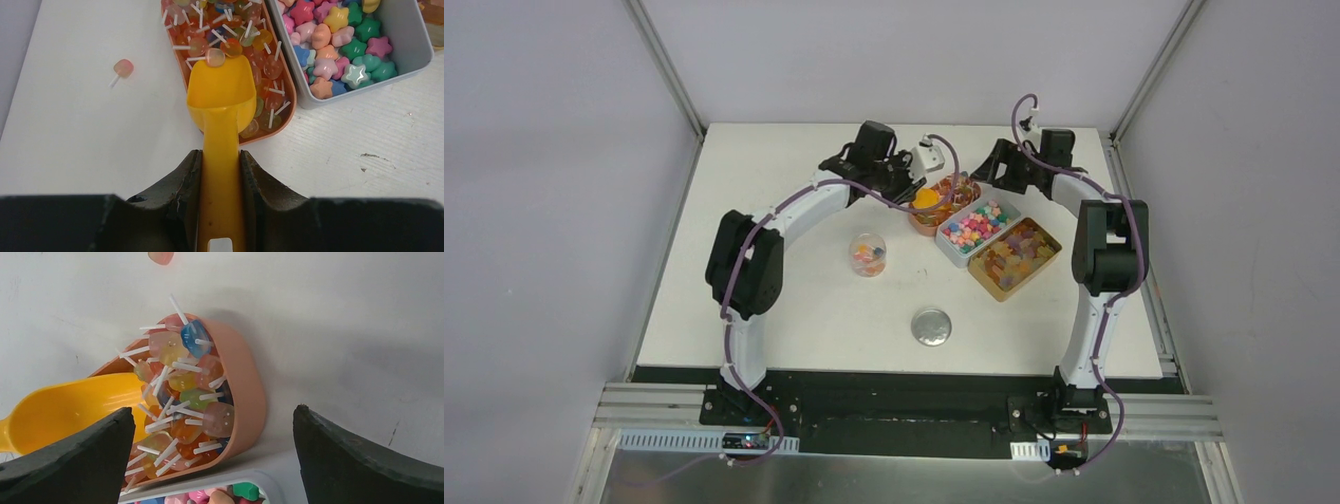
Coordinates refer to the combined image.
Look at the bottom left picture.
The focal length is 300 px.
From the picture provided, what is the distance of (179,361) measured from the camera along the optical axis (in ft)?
0.586

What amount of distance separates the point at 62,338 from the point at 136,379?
204 mm

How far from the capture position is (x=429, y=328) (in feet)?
0.498

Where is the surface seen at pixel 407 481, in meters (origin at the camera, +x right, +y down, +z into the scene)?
(0.038, 0.021, 0.062)

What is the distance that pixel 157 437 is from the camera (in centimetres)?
20.3

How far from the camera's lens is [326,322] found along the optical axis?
181mm

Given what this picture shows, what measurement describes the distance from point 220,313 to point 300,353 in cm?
7.0

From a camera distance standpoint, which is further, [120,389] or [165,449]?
[120,389]

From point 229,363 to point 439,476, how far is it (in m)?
0.114

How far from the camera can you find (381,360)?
0.540ft

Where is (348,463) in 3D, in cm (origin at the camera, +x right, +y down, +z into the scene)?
(3.7, 2.5, 8.9)

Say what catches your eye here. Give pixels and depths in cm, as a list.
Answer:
- grey tray (268, 475): 15.0 cm
- orange tray (246, 389): 17.8 cm

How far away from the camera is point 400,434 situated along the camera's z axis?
16.0 cm

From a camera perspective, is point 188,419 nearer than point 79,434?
No

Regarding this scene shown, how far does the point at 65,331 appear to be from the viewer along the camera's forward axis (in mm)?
370

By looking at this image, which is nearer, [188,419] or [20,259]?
[188,419]

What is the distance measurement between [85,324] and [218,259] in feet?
0.635

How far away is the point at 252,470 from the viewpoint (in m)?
0.154
